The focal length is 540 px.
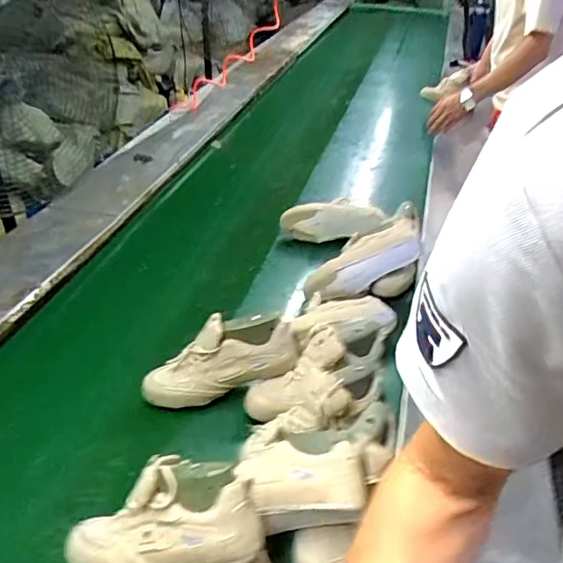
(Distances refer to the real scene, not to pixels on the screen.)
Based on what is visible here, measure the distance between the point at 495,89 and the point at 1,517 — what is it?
1.736 meters

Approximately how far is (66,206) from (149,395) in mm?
764

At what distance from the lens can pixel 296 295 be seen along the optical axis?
1.257 m

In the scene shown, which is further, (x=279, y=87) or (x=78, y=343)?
(x=279, y=87)

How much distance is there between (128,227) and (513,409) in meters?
1.277

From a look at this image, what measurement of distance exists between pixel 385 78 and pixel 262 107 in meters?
0.782

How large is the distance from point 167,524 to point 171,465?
6.8 cm

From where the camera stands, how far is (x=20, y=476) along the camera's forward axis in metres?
0.834

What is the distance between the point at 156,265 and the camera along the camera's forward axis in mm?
1287

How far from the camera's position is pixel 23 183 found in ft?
7.886

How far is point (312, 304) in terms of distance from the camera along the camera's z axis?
113.4 centimetres

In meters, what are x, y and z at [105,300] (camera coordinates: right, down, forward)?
(-0.390, 0.041, 1.199)

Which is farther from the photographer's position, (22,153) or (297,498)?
(22,153)

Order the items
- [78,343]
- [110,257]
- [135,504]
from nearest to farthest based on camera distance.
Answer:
[135,504], [78,343], [110,257]

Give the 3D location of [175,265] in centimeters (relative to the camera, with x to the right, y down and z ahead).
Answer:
(-25.2, -3.8, 129.1)

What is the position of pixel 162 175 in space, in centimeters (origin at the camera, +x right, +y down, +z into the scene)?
(-35.6, -31.7, 162.5)

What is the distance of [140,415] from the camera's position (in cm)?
100.8

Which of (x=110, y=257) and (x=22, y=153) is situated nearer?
(x=110, y=257)

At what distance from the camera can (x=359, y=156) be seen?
1780 millimetres

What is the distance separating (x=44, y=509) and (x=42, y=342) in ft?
1.244

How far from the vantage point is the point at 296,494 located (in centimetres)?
69.9

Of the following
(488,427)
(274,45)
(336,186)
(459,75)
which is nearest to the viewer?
(488,427)

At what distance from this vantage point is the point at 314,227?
1369mm
